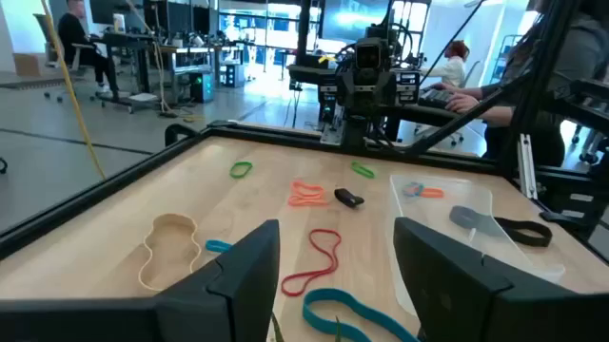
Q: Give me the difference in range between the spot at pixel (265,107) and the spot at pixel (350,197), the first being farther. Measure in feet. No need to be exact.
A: 11 ft
